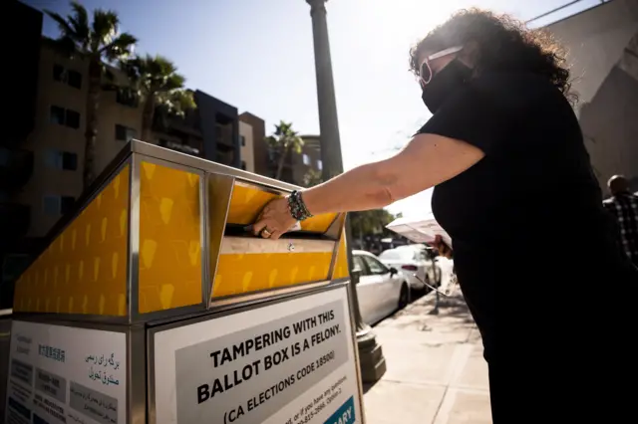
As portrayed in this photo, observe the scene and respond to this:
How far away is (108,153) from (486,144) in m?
22.2

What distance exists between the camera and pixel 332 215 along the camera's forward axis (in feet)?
6.31

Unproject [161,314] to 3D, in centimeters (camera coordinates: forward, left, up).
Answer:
(113, 51, -33)

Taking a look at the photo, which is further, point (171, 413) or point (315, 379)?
point (315, 379)

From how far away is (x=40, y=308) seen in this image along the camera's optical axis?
5.29 ft

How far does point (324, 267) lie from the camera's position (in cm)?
202

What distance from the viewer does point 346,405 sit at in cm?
196

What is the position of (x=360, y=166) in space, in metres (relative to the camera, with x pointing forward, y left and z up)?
(1.11, -0.13, 0.15)

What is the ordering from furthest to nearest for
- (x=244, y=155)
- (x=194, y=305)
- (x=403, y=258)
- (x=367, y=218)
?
(x=367, y=218) → (x=244, y=155) → (x=403, y=258) → (x=194, y=305)

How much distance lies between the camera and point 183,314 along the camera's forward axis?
1.19 meters

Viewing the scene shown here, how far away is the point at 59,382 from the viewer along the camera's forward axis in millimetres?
1392

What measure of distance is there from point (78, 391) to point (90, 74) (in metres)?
18.8

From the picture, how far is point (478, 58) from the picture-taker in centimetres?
119

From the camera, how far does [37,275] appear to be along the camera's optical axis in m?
1.71

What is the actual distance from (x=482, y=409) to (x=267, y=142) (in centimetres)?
3098

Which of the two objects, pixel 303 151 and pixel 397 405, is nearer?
pixel 397 405

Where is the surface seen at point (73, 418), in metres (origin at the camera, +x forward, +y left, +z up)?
(1.30, 0.92, -0.77)

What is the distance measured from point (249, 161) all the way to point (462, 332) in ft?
89.4

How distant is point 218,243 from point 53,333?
2.78ft

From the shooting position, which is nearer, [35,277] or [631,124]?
[35,277]

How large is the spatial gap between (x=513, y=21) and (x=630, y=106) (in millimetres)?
8777

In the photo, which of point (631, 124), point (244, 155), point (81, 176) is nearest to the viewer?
point (631, 124)

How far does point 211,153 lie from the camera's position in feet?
80.2
